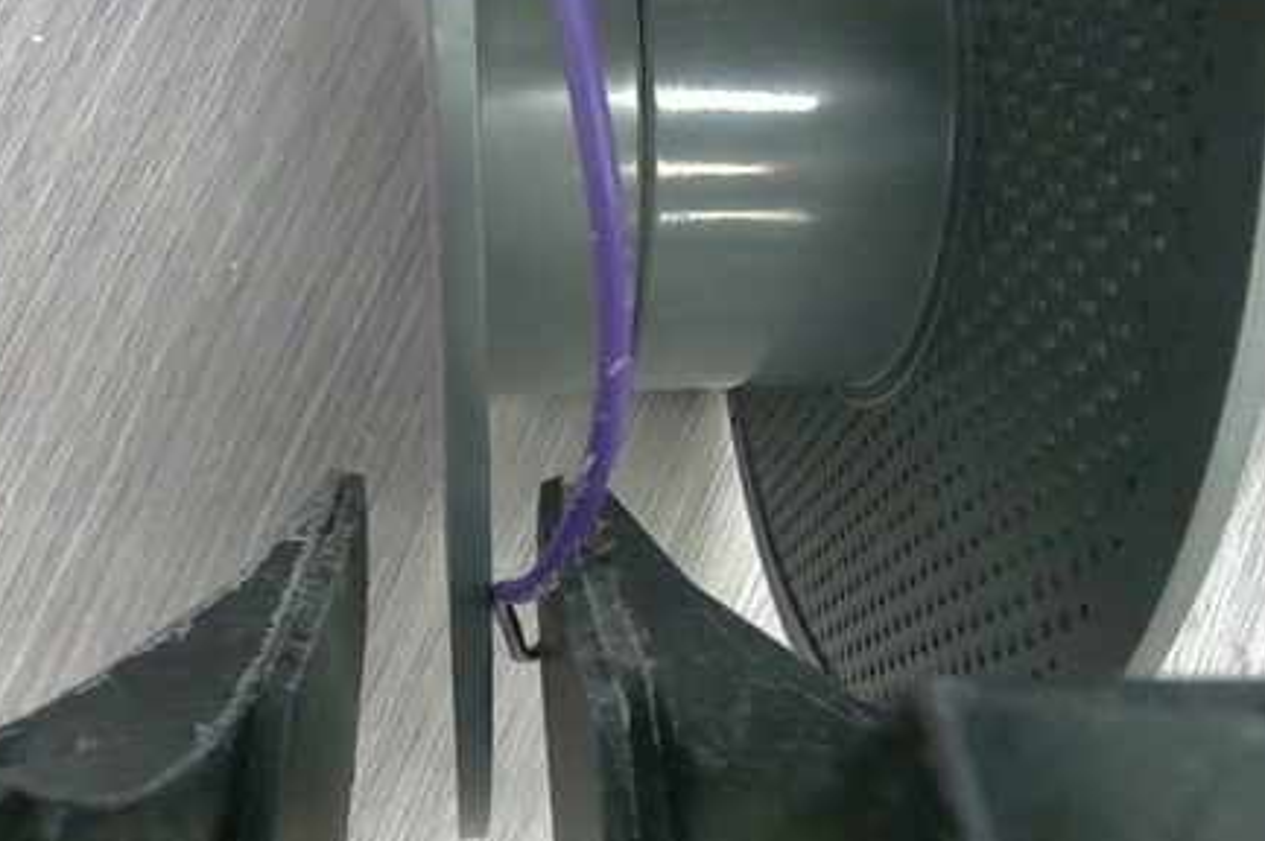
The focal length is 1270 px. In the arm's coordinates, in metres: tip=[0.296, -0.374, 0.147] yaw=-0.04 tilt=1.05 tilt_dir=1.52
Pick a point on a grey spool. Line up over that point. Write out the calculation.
Grey spool: at (988, 486)
Going straight down, the gripper lands at: (466, 506)
Error right in the image ≈ 0.063 m
Error up in the image ≈ 0.003 m
Image right, in the arm's axes = (cos(yaw), sin(yaw)) = (cos(-0.04), sin(-0.04)) = (0.999, -0.040)
Image up, in the arm's axes = (-sin(yaw), cos(yaw)) = (0.040, 0.999)
Move = error right × image right + error up × image up = 0.063 × (0.999, -0.040) + 0.003 × (0.040, 0.999) = (0.063, 0.000) m
Goal = tip + move = (0.296, -0.374) + (0.063, 0.000) = (0.359, -0.374) m
Distance to move = √(0.063² + 0.000²) = 0.063 m
Lined up to begin with (within 0.02 m)? 0.063 ≥ 0.02, so no
